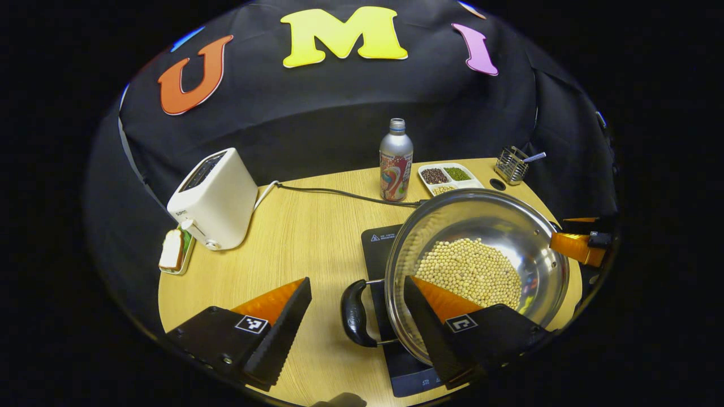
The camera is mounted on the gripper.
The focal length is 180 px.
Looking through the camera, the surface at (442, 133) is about 50 cm away.
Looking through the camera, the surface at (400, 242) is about 17 cm away.
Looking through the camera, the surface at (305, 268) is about 25 cm away.
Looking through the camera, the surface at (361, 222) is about 33 cm away.
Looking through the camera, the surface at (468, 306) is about 8 cm away.
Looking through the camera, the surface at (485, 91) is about 37 cm away.
